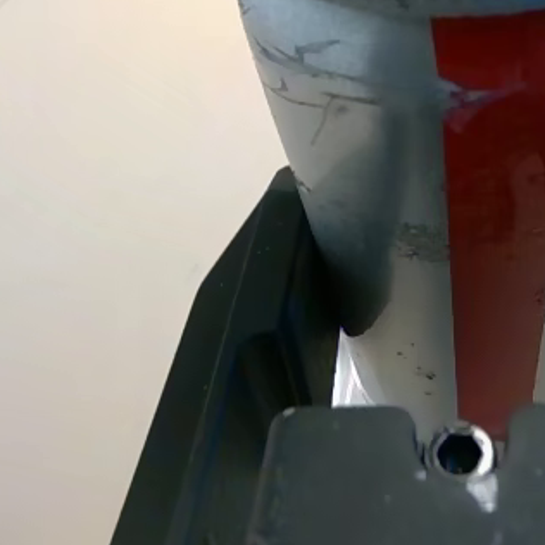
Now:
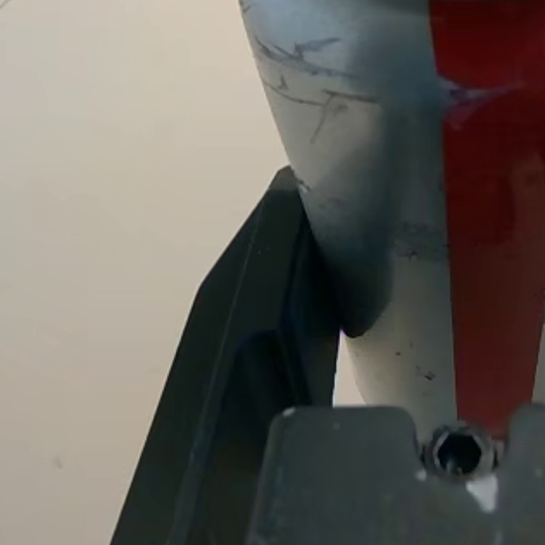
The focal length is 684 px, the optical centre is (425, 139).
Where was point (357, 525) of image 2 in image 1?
on the gripper
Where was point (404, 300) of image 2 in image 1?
on the gripper
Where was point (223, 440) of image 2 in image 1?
on the gripper
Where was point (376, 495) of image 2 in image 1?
on the gripper
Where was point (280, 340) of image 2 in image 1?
on the gripper
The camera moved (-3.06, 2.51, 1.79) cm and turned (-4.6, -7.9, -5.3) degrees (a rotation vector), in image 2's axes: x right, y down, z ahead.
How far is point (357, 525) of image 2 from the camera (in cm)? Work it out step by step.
Match in image 1: it moves with the camera, so can't triangulate
Depth by eye ≈ 6.1 cm
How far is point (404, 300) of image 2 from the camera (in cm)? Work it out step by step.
Match in image 1: it moves with the camera, so can't triangulate
Depth by eye ≈ 9.7 cm
